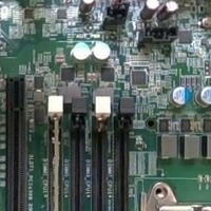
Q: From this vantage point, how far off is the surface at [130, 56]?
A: 205mm
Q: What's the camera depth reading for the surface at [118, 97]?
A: 202mm
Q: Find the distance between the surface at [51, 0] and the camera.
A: 203mm
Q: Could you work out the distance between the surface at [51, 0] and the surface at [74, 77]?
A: 39mm
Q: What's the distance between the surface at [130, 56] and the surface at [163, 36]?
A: 17mm
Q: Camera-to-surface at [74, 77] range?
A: 200mm
